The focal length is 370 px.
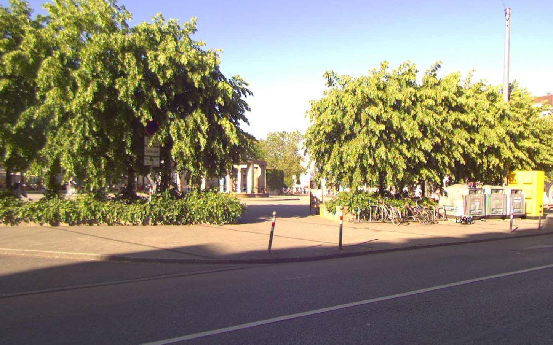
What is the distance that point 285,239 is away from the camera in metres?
10.5

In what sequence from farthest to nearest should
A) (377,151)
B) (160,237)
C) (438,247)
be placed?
(377,151) > (160,237) > (438,247)

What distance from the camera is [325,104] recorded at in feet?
56.6

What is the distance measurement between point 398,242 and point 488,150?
1163 cm

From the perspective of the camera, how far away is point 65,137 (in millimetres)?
12262

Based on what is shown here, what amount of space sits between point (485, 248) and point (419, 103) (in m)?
8.91

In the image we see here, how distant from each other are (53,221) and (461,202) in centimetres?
1634

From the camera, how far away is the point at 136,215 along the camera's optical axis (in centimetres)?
1355

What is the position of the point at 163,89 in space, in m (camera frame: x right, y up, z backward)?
(-3.87, 2.77, -13.16)

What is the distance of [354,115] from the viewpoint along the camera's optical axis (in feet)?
53.0

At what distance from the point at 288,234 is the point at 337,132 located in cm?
651

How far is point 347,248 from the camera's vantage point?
9.29 metres

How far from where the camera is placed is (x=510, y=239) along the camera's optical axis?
36.8ft

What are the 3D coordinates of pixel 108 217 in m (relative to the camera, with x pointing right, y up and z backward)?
(-5.87, -1.51, -13.29)

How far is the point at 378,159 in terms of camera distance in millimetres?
15633

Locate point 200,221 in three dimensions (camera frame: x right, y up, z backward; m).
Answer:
(-2.85, -1.78, -14.06)

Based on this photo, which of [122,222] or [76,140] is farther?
[122,222]

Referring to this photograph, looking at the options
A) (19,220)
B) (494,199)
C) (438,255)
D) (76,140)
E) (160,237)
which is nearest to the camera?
(438,255)

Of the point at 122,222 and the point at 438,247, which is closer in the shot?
the point at 438,247

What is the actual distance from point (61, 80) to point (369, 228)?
11.1 meters

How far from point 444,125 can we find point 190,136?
11473 mm

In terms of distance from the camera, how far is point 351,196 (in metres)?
16.0

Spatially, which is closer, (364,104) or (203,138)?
(203,138)
